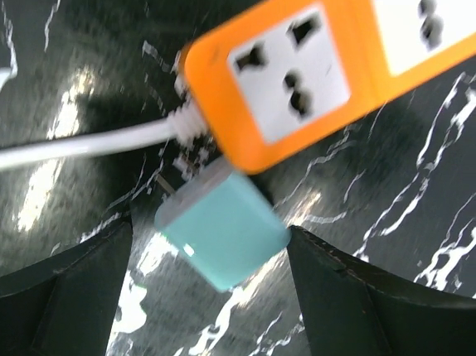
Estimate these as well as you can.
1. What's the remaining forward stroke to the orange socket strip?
around 2.1 centimetres
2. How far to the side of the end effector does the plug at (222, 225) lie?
right by 0.6 centimetres
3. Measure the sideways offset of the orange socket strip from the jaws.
right by 5.7 centimetres
